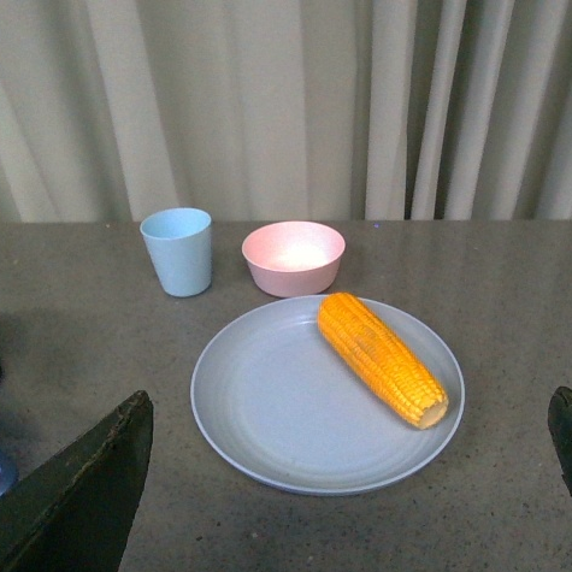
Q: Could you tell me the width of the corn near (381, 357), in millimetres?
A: roughly 47 mm
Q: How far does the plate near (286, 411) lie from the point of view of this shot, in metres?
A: roughly 0.405 m
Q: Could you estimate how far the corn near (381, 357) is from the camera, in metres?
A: roughly 0.394 m
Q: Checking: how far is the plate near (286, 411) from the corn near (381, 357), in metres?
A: roughly 0.092 m
